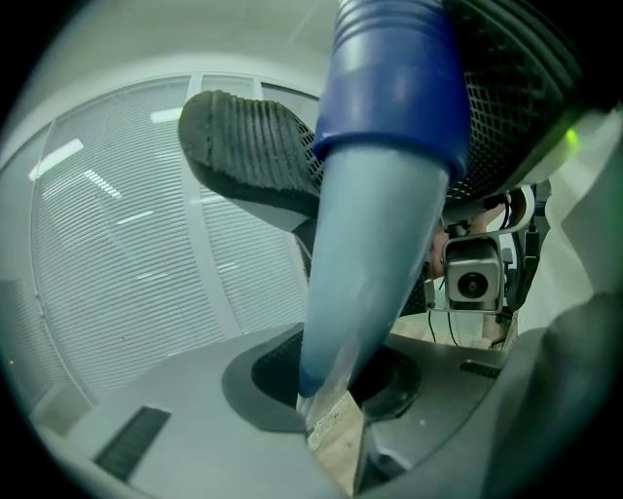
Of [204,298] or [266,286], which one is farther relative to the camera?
[266,286]

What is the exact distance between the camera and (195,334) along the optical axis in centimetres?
55.3

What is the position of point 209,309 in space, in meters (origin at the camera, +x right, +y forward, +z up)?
(-0.525, 0.612, -0.298)

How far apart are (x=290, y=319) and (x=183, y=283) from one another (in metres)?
0.625

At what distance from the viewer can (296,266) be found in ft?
2.943

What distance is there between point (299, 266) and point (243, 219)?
426 millimetres

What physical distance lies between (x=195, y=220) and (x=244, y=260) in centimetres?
32.4

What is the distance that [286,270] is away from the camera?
2.831ft

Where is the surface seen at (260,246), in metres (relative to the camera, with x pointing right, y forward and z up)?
(-0.303, 0.784, 0.020)

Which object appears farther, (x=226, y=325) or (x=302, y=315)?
(x=302, y=315)

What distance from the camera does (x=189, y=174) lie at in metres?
0.571

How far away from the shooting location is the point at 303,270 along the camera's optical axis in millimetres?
918

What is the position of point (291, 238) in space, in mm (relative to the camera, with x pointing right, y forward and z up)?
(-144, 885, 70)

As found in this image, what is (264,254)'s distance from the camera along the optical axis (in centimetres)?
79.5

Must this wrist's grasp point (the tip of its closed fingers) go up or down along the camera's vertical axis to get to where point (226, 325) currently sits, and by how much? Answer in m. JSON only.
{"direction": "down", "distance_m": 0.339}

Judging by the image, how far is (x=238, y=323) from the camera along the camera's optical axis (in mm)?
686

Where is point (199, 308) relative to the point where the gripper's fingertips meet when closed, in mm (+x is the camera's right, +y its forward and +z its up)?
(-577, 473, -235)

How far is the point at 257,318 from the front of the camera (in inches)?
29.29

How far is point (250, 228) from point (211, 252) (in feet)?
0.783

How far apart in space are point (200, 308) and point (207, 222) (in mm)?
428

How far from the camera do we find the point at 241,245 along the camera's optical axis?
0.728 metres

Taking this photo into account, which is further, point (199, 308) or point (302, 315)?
point (302, 315)

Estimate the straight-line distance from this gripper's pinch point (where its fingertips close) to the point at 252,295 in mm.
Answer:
746

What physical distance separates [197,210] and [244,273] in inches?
16.03
